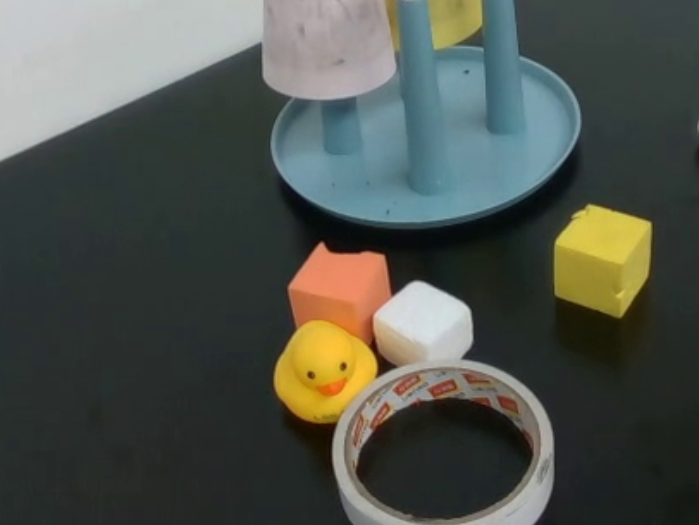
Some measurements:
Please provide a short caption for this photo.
Rubber duck, tape roll and blocks on a dark table
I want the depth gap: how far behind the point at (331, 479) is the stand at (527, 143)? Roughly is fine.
178 mm
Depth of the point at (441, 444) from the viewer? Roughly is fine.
462 mm
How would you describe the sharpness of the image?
Slightly soft and low-resolution.
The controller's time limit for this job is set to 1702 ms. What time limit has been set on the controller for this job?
The time limit is set to 1702 ms.
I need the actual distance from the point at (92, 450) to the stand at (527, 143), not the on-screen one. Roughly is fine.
313 mm
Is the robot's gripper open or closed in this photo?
No gripper is visible.
